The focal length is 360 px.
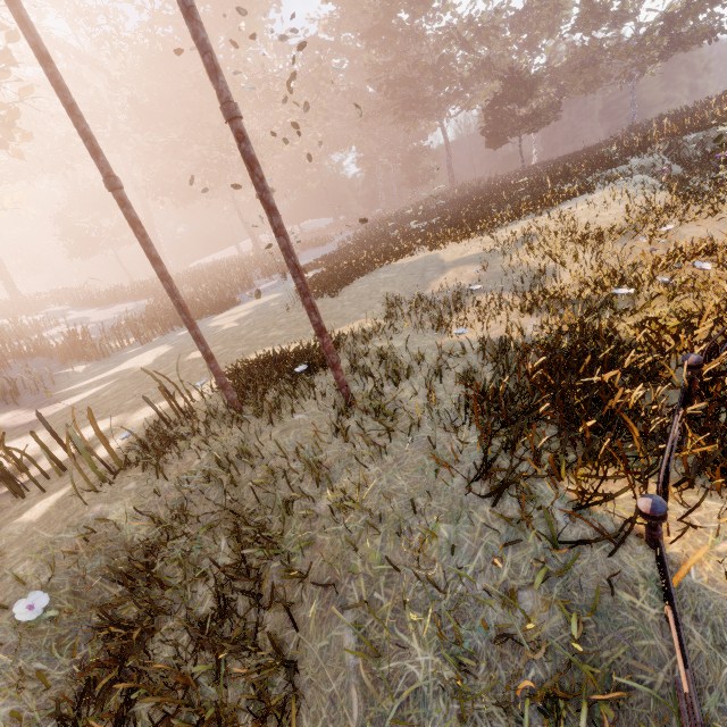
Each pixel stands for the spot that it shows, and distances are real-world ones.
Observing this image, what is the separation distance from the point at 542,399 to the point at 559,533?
160 centimetres

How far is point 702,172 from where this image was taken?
14664 mm

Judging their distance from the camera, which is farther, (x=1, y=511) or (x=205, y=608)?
(x=1, y=511)

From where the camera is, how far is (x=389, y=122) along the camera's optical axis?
5972cm

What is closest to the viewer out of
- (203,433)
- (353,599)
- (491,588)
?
(491,588)

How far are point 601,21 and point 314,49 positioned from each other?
41.3m

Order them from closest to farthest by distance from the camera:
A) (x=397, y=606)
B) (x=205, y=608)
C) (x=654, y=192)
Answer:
1. (x=397, y=606)
2. (x=205, y=608)
3. (x=654, y=192)

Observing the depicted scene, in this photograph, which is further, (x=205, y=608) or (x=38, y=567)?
(x=38, y=567)

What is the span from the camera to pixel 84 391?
40.9ft

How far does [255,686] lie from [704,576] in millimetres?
3494

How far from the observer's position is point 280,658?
300cm

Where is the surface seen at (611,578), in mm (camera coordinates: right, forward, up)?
(1676, 2455, -1454)

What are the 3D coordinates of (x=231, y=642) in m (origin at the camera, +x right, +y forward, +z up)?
(-1.18, 3.25, -2.49)

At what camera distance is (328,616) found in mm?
3158

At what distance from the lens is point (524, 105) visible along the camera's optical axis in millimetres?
33469

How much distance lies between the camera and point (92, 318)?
26.0 metres

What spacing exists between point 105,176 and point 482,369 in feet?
18.1

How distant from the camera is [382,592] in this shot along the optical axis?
300 cm

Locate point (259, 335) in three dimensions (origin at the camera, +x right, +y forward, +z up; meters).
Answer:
(-3.29, 11.49, 0.88)

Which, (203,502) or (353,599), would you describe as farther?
(203,502)

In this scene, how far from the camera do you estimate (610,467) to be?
3.24m

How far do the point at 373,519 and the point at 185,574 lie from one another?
2.18 metres

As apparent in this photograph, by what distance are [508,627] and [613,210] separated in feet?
40.5
